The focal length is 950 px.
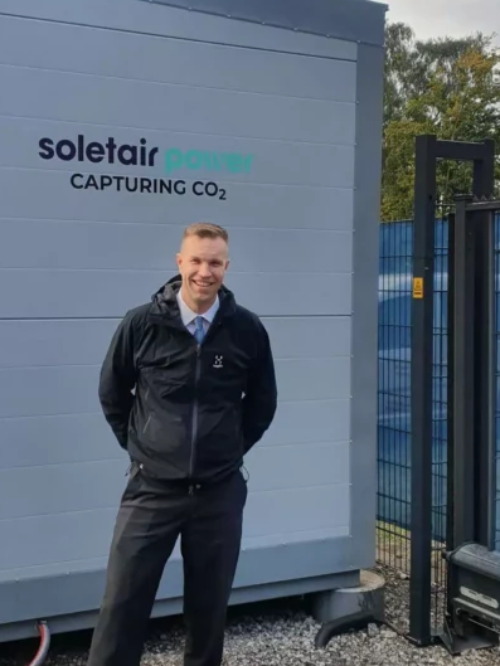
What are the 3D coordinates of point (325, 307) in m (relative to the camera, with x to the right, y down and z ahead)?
(0.37, -0.12, 4.60)

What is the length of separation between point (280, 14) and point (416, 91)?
40786mm

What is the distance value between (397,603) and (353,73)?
9.14ft

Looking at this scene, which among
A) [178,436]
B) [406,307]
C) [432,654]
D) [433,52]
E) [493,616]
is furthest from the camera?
[433,52]

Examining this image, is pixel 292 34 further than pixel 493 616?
Yes

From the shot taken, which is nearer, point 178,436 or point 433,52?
point 178,436

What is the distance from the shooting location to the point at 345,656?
4370 millimetres

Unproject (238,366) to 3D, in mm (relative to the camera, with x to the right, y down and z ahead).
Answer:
(-39, 115, 3243)

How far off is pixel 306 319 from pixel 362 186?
2.38 ft

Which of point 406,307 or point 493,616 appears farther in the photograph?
point 406,307

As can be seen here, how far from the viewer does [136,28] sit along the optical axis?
4022mm

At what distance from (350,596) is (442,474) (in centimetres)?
97

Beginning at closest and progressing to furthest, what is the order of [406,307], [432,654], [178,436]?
1. [178,436]
2. [432,654]
3. [406,307]

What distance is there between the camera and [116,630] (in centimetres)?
311

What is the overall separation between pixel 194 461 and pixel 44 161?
1.52m

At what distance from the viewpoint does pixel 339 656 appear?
4.37m

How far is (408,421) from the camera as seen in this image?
5491 millimetres

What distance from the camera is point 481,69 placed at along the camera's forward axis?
32.6 m

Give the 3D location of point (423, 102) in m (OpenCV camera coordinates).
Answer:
(6.38, -8.48, 34.68)

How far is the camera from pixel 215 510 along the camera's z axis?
3.16 metres

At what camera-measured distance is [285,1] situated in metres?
4.38

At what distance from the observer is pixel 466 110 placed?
108 feet

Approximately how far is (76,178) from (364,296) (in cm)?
158
